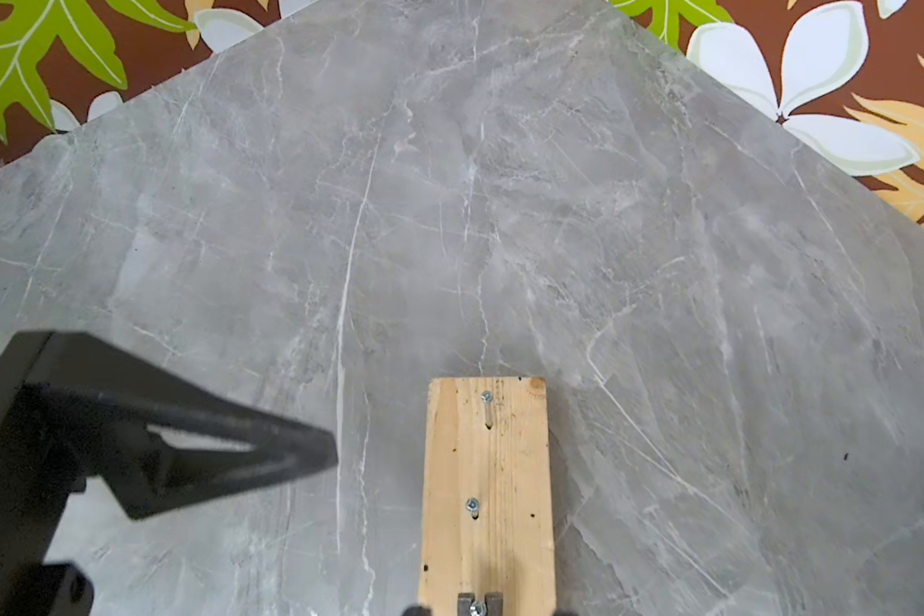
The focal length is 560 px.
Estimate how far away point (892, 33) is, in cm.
42.7
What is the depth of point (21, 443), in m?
0.140
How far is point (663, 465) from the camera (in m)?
0.383
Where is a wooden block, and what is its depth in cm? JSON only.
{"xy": [490, 553], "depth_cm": 32.3}
